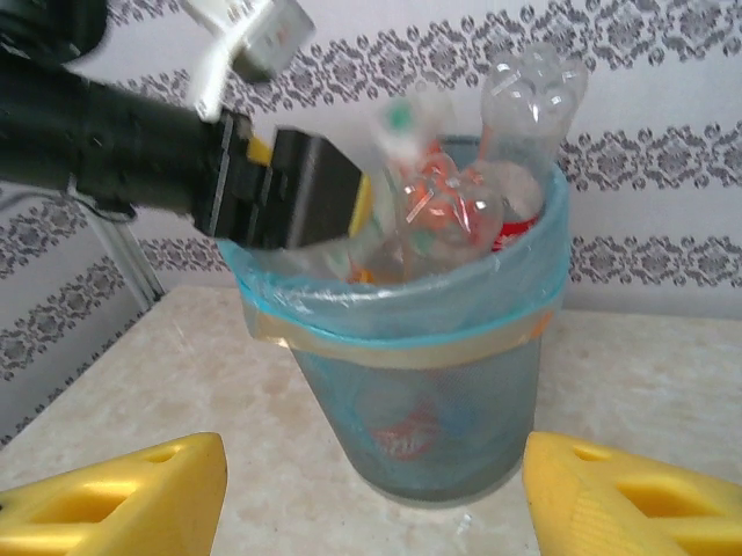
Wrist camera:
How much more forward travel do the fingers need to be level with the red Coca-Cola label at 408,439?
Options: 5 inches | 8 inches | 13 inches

8 inches

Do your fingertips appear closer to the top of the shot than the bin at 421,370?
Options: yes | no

no

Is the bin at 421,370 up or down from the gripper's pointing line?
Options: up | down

down

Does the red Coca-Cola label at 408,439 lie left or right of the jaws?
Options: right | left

right

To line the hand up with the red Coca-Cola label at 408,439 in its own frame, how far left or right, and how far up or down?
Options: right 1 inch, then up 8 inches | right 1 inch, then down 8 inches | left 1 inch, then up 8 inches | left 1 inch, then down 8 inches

right 1 inch, then down 8 inches

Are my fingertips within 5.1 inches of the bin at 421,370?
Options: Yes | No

No

